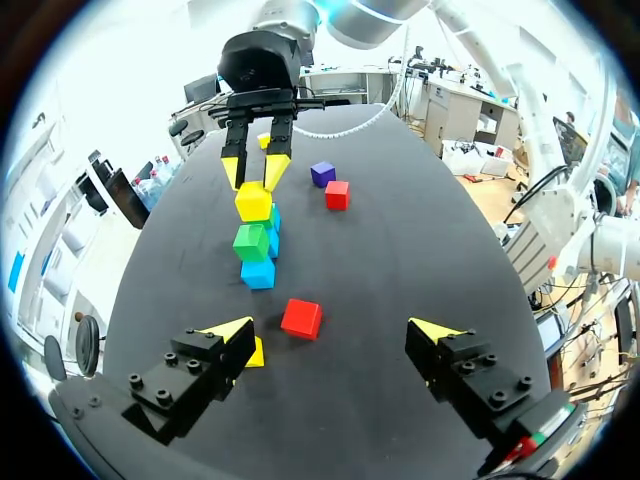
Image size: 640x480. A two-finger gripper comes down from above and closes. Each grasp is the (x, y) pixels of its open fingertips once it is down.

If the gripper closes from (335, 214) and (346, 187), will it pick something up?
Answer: Yes

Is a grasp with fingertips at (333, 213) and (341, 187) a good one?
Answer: Yes

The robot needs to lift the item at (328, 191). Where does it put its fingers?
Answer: [[321, 198], [355, 200]]

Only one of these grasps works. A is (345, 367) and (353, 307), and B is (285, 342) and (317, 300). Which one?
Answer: B

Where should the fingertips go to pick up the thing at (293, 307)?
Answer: [[280, 317], [330, 328]]

